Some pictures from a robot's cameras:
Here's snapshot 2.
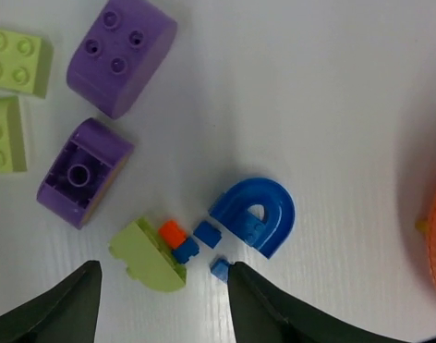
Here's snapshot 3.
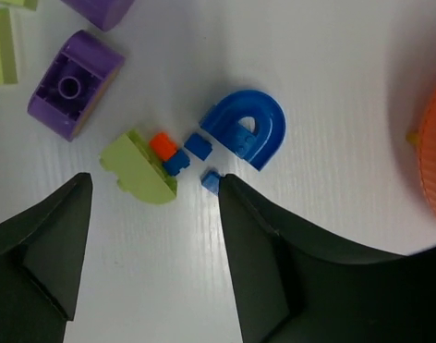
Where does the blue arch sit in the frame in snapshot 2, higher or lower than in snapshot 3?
lower
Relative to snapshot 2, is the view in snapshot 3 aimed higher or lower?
lower
